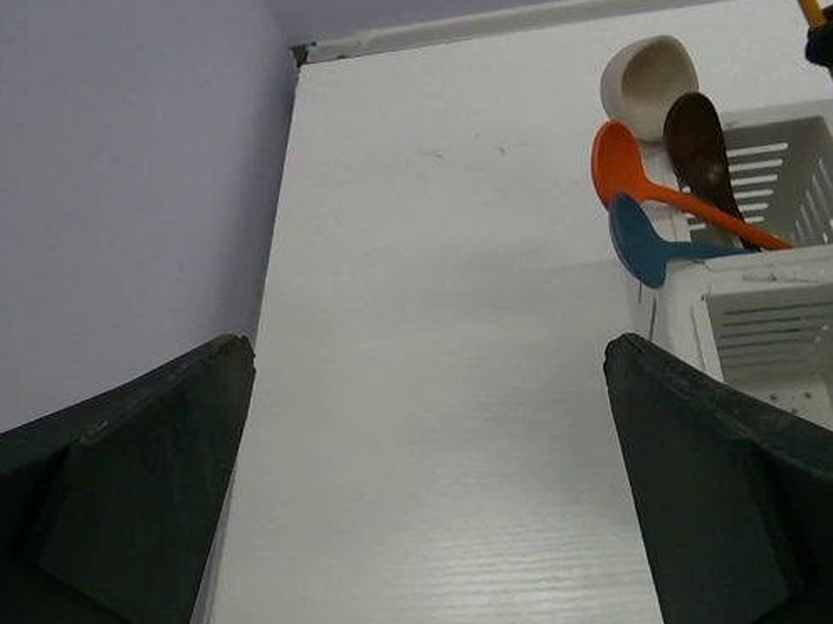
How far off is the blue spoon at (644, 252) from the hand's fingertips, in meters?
0.136 m
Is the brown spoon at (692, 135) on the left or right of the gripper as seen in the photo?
Right
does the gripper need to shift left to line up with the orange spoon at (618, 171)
No
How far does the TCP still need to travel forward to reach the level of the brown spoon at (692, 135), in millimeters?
159 mm
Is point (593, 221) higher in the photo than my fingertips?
Yes
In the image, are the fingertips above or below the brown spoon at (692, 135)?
Below
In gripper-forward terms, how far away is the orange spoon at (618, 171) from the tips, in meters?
0.120 m
